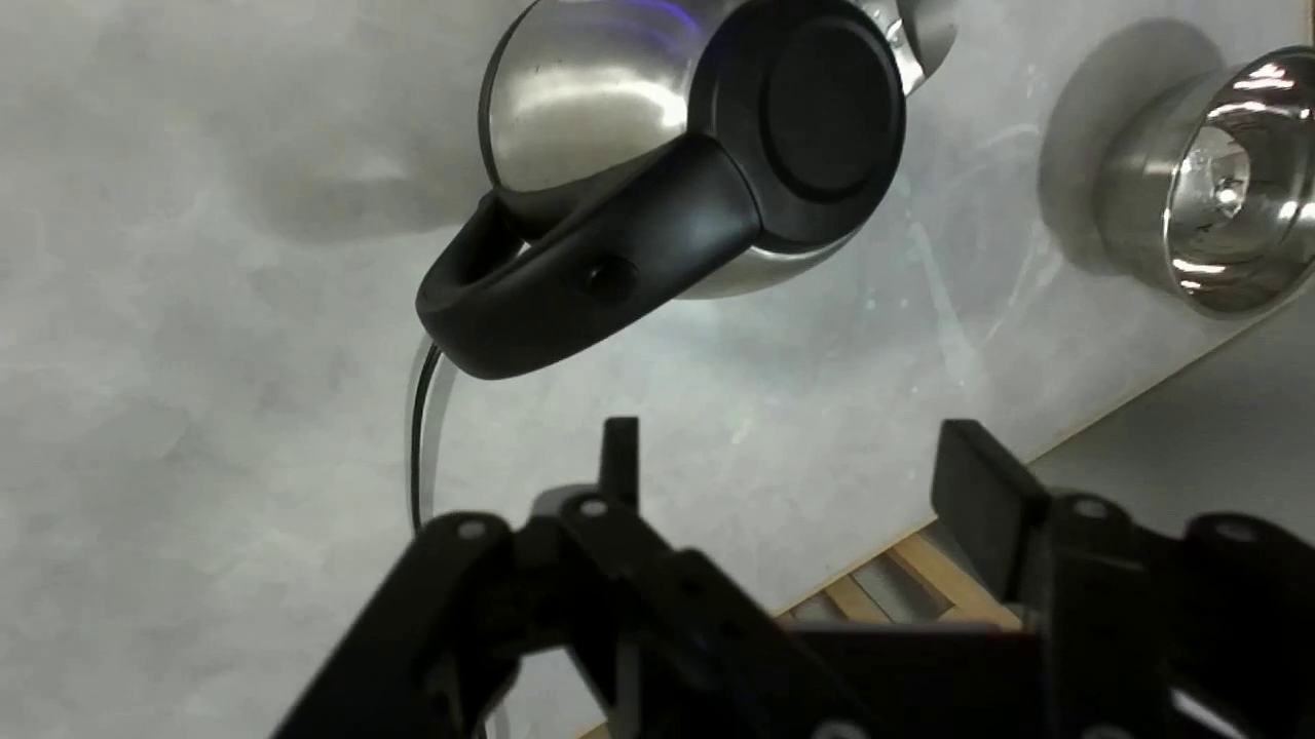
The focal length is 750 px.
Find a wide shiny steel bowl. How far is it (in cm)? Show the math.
Location: (1140, 185)
Edge pixels: (1204, 74), (1204, 313)
Apparent size = 313 - 74 = 239 px
Physical size ≈ 16.3 cm
Distance = focal length × physical size / apparent size = 750 × 16.3 / 239 = 51.2 cm
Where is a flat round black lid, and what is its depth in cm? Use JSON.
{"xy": [801, 123], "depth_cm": 24.8}
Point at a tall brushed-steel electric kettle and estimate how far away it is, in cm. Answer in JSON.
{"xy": [586, 114], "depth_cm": 27.9}
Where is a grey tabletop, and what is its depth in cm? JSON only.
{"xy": [207, 493], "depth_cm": 43.8}
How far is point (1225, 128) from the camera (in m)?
0.538
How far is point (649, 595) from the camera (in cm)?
9.2
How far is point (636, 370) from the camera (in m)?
0.503
